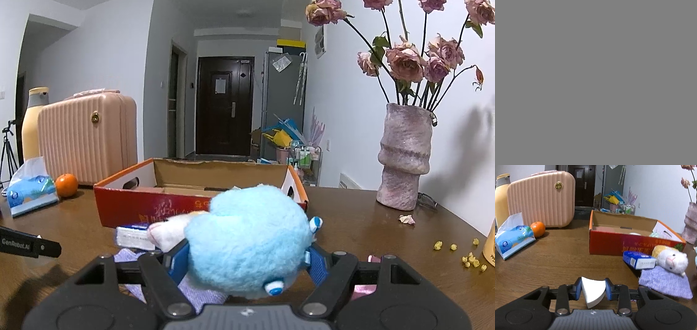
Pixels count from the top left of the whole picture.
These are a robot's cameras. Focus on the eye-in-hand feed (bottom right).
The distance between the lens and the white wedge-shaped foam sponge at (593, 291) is 0.121 meters.
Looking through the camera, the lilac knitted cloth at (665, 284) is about 0.170 meters away.
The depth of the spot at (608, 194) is 2.515 meters.
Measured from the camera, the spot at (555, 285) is 0.193 meters away.
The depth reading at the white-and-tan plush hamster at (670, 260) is 0.173 meters.
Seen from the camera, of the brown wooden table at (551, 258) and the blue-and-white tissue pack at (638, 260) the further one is the brown wooden table.
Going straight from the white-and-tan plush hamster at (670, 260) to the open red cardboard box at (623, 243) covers 0.128 meters.
